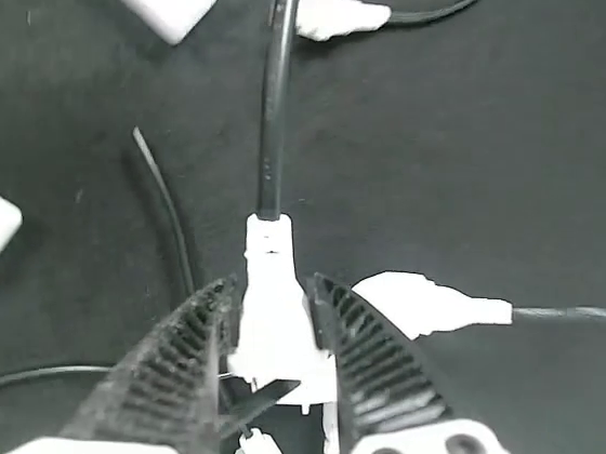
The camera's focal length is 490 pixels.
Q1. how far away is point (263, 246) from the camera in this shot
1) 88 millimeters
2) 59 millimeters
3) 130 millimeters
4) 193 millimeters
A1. 3

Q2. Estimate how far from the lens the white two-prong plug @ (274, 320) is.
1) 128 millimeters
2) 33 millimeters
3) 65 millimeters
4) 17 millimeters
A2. 1

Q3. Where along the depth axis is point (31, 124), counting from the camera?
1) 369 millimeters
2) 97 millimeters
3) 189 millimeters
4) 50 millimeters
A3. 3

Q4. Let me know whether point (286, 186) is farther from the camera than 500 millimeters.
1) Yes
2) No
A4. 2

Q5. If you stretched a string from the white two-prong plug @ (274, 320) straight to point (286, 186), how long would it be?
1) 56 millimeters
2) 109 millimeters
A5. 2

